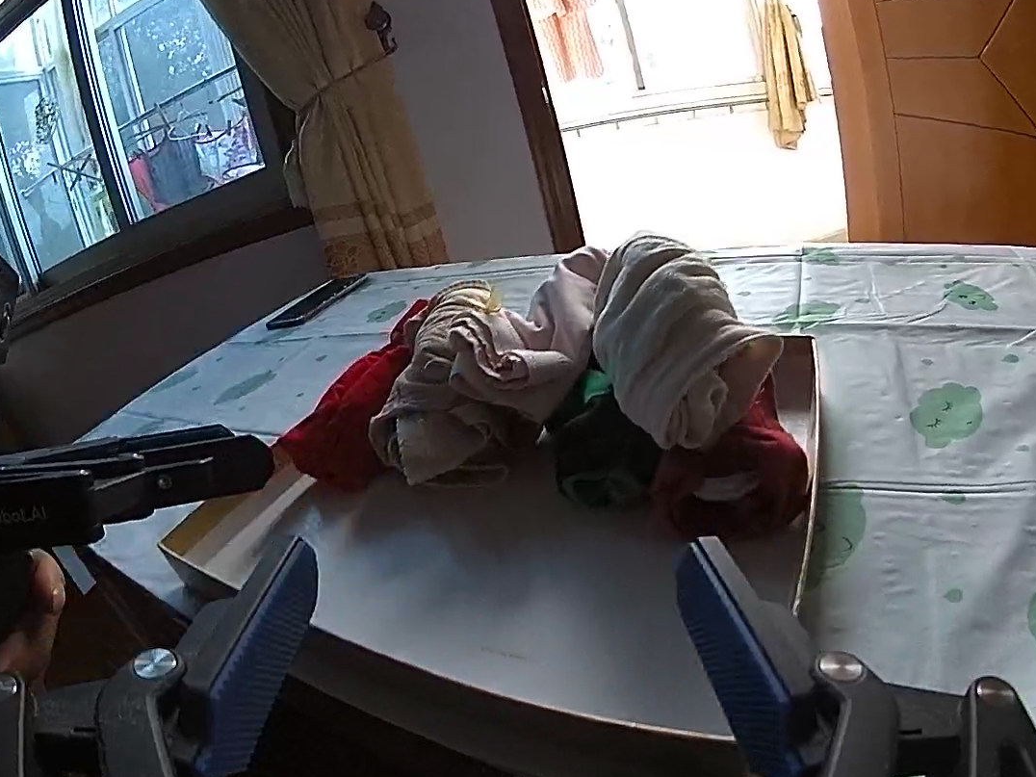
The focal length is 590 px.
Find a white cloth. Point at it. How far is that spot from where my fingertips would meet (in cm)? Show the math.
Where the fingertips would meet: at (494, 552), depth ≈ 12.9 cm
White cloth: at (687, 365), depth ≈ 22.5 cm
Forward = object depth − fingertip depth = 22.5 − 12.9 = 9.6 cm
Right of the fingertips ≈ 7.7 cm
Down from the fingertips ≈ -4.6 cm
Straight-line distance = √(forward² + right² + down²) = √(9.6² + 7.7² + (-4.6)²) = 13.1 cm
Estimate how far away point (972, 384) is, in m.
0.27
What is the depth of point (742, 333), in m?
0.22
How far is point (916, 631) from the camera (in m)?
0.16
